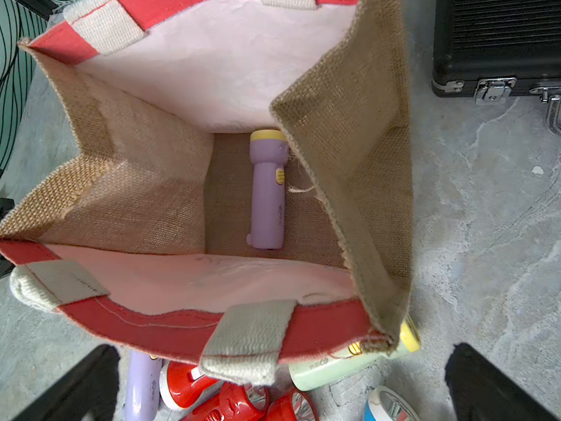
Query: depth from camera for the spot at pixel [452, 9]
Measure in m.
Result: ~0.290 m
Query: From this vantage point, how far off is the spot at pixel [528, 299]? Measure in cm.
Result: ~30.1 cm
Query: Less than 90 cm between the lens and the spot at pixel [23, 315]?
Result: yep
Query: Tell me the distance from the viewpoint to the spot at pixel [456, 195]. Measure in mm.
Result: ~328 mm
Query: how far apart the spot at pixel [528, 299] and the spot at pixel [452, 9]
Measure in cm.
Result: ~24.9 cm
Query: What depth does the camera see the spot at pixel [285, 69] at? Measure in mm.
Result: ~264 mm
